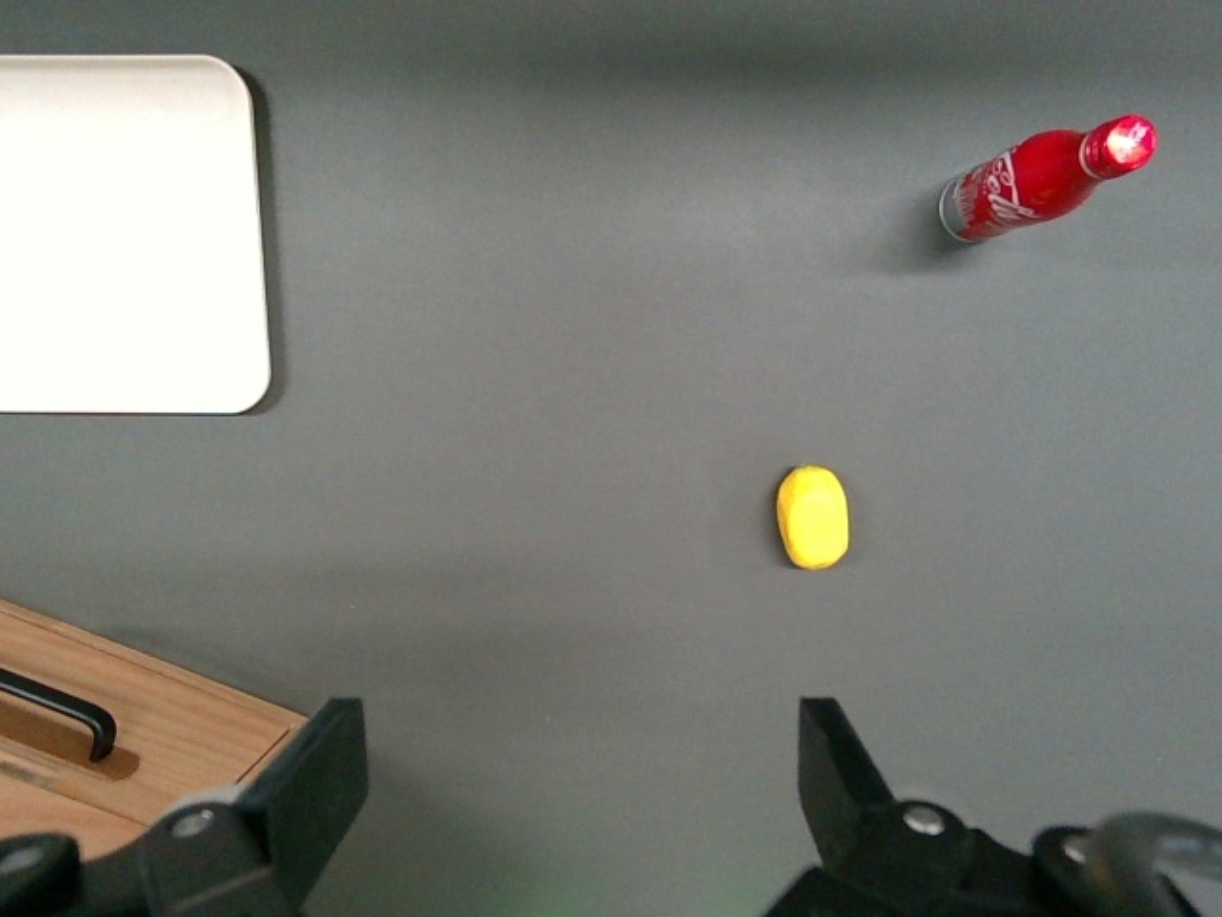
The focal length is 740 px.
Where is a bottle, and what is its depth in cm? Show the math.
Location: (1045, 176)
Edge pixels: (1029, 137), (1067, 212)
Apparent size = sqrt((1067 - 1029)^2 + (212 - 137)^2) = 84 px
Real size ≈ 5.0 cm
Distance from the camera = focal length * real size / apparent size = 740 * 5.0 / 84 = 44.0 cm
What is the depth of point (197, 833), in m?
0.094
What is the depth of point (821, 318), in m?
0.564
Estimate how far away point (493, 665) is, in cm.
61.3
